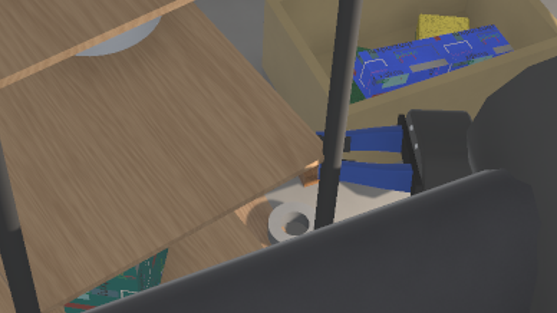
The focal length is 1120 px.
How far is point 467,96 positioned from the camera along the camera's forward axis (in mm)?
1283

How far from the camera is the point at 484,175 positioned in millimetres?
420

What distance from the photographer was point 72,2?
1.862 ft

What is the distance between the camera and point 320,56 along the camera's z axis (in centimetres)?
141.9

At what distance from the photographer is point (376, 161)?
130.3 cm

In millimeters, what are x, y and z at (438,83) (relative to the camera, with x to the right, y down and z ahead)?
(177, -80, 1240)

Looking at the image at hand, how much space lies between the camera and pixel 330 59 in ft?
4.65

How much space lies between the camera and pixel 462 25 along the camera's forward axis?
55.56 inches

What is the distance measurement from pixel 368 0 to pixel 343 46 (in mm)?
707

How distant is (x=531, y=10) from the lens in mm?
1330

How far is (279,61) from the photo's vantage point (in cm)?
133.9

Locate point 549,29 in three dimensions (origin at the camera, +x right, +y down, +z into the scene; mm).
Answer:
(315, -148, 1309)

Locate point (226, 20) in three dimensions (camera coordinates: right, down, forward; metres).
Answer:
(-0.068, -0.177, 1.457)
